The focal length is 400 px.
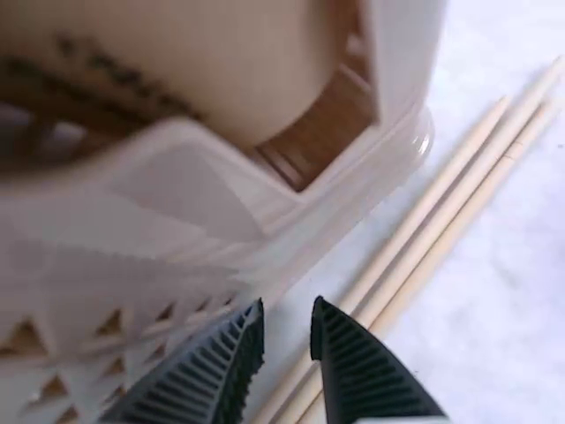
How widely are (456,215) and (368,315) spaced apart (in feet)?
0.144

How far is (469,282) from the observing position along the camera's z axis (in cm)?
13.1

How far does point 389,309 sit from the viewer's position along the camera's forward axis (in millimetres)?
135

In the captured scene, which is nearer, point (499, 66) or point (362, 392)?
point (362, 392)

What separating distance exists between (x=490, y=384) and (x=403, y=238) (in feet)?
0.188

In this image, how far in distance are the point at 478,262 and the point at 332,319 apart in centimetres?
5.6

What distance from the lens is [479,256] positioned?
130mm

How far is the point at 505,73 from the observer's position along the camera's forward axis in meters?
0.124

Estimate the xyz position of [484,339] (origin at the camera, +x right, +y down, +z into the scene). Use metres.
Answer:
(0.069, 0.043, 0.132)

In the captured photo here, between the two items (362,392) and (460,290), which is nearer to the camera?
(362,392)

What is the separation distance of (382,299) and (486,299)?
33 mm

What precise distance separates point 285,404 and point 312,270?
0.048 metres

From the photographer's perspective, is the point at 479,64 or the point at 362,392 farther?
the point at 479,64

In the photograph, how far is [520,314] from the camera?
13.0cm

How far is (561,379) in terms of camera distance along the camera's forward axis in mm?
130

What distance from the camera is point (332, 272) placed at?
13.7cm

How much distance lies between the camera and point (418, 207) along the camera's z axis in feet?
0.428

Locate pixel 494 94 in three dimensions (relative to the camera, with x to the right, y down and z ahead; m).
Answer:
(0.068, -0.035, 0.125)

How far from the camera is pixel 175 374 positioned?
8.8 centimetres

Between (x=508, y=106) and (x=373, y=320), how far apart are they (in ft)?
0.263

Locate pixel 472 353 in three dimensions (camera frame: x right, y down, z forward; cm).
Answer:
(6.6, 4.8, 13.3)
